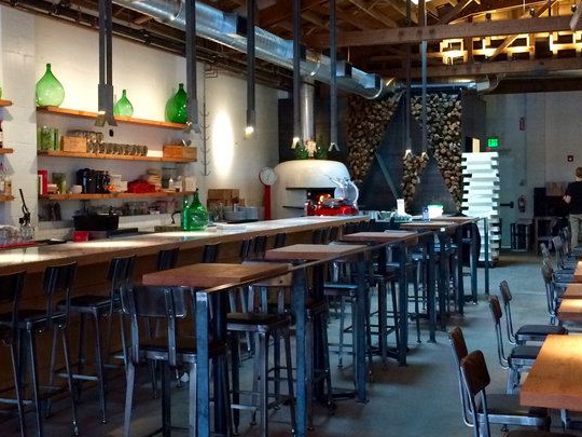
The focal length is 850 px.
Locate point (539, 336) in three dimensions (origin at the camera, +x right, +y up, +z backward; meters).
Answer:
(1.58, -0.75, -5.50)

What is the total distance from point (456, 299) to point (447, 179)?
273 inches

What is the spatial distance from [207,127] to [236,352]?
8319 millimetres

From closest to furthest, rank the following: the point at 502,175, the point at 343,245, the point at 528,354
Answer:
the point at 528,354 → the point at 343,245 → the point at 502,175

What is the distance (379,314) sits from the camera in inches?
268

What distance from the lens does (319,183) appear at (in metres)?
13.4

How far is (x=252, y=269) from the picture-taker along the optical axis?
415cm

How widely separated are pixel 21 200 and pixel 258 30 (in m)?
3.74

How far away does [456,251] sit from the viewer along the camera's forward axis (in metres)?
9.83

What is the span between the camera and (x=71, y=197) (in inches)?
348

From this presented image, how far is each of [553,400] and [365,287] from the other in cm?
315

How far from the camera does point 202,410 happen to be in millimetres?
3524

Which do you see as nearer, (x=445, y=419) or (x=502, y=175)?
(x=445, y=419)

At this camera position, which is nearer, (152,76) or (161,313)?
(161,313)

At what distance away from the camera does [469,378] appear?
9.98 ft

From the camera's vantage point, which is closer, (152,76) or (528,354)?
(528,354)

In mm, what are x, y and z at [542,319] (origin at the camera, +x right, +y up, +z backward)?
(2576, -1036, -8860)

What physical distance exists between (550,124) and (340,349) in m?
12.9

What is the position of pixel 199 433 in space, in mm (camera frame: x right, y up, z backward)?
(-376, -882, -3508)

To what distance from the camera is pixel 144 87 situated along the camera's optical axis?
35.8ft

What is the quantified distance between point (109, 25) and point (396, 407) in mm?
3272

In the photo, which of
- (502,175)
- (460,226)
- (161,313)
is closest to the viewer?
(161,313)
